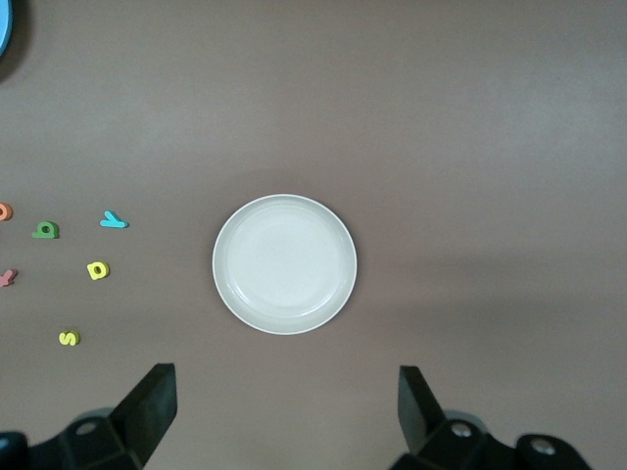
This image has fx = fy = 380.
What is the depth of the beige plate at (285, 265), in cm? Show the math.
Physical span ≈ 20.0 cm
Opposite edges: (212, 264), (357, 264)
Apparent span = 357 − 212 = 145 px
Distance from the camera = focal length × physical span ÷ apparent span = 380 × 20.0 ÷ 145 = 52.4 cm
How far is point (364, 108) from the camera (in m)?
0.511
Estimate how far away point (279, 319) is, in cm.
54.8
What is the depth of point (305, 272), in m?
0.543
